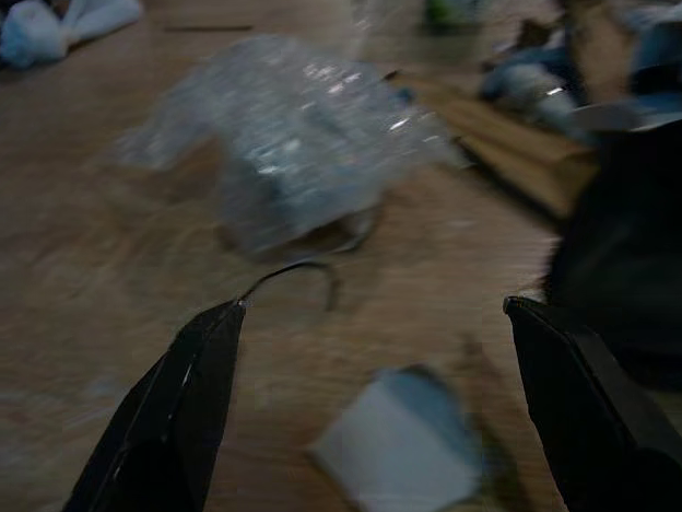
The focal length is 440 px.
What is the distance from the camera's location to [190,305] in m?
0.154

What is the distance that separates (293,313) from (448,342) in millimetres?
51

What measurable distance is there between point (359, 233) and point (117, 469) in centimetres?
12.3

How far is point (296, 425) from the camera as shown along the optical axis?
0.388 ft

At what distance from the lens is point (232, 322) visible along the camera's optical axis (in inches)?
4.00

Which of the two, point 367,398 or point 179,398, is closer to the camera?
point 179,398

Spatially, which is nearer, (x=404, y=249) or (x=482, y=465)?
(x=482, y=465)

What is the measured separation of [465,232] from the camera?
171 millimetres

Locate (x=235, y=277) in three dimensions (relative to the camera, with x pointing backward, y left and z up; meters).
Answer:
(-0.161, 0.038, -0.008)

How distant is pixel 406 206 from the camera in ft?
0.603

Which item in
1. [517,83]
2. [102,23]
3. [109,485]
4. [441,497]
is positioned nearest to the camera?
[109,485]

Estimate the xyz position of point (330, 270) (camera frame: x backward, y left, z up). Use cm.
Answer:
(-16.0, 0.4, -0.5)

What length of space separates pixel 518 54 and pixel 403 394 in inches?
8.12

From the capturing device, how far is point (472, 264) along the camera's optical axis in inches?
6.22

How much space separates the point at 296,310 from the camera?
0.489ft

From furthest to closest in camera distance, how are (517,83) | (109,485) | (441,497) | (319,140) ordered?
1. (517,83)
2. (319,140)
3. (441,497)
4. (109,485)

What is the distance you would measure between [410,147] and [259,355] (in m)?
0.083

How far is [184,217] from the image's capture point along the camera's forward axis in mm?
187

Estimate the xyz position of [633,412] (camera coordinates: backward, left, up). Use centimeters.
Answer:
(-6.7, -4.4, -2.3)

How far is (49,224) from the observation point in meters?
0.194

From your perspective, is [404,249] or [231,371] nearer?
[231,371]

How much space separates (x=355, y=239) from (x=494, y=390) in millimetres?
75

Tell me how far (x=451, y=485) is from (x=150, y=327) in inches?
4.07
